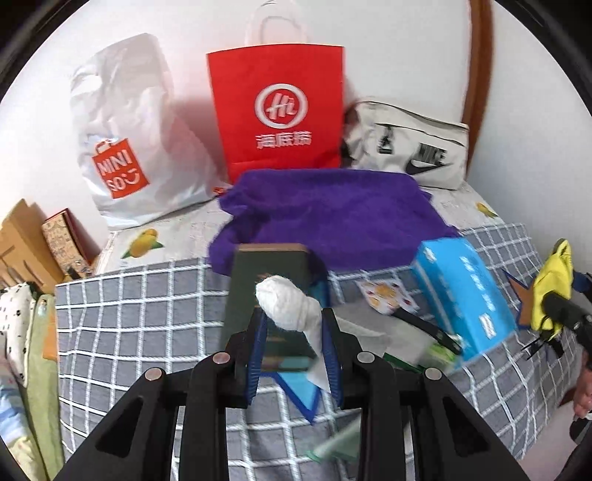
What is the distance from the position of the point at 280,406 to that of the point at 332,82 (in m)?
0.462

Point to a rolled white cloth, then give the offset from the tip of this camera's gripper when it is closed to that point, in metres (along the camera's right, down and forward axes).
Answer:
(285,303), offset (-0.004, -0.010, -0.008)

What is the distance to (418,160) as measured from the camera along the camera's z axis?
39.2 centimetres

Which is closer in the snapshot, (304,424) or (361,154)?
(304,424)

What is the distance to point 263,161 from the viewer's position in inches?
15.81

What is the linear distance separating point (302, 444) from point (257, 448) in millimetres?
42

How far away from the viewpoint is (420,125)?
36.7 centimetres

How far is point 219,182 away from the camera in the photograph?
0.419 metres

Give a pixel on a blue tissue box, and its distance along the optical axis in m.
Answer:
(462,293), 0.196 m

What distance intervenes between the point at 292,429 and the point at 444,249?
10.38 inches

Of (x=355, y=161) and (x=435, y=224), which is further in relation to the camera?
(x=355, y=161)

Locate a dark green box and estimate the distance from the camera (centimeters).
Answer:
(270, 269), 21.6 centimeters

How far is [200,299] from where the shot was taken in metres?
0.255

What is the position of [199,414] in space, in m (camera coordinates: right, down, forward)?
(-0.026, 0.044, 0.049)

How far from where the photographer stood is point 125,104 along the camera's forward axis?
0.638 feet

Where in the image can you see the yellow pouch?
(552,288)

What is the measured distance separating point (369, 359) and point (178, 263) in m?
0.275

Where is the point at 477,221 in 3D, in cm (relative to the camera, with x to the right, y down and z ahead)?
(39.6, -7.6, 36.3)

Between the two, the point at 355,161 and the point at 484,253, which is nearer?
the point at 484,253

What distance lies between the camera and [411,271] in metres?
0.286

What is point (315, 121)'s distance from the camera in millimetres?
352
